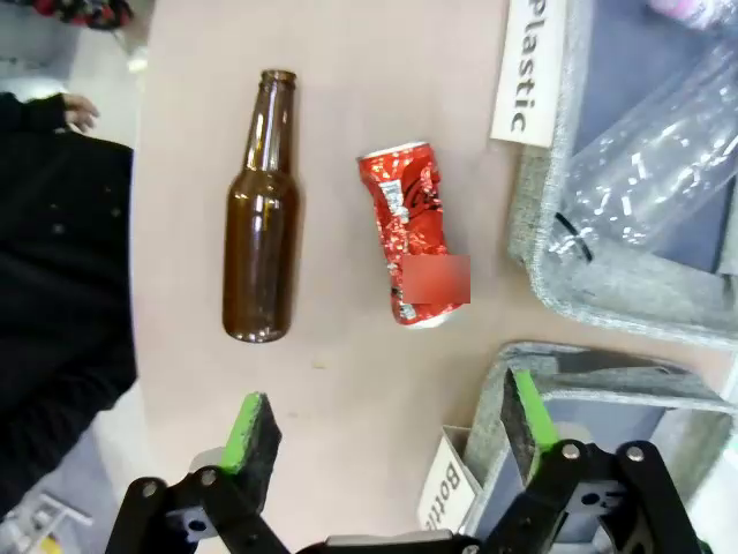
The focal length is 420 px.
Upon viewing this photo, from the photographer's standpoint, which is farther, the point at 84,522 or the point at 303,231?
the point at 84,522

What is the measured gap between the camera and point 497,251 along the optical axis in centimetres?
30.6

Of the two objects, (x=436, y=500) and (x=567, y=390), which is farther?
(x=436, y=500)

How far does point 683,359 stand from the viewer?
0.310 metres

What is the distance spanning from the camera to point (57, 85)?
111.0 centimetres

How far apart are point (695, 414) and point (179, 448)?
1.757ft

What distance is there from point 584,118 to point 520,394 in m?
0.234

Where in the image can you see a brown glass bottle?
(262, 221)

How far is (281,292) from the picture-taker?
299 millimetres

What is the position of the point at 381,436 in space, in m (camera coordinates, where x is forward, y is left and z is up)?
(0.365, -0.011, -0.140)

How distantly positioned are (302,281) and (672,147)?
1.048 feet

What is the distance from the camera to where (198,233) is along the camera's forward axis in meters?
0.330

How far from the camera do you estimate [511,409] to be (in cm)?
13.1

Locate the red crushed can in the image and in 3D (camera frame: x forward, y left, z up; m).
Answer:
(414, 247), at (0.275, -0.030, 0.024)

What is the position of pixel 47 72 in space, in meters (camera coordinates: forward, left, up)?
(1.087, 1.211, 0.794)

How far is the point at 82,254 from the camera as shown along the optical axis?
1.301ft

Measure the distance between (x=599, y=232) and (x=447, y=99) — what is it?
150mm

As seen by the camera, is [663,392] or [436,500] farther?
[436,500]

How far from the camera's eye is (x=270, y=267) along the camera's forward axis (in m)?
0.286
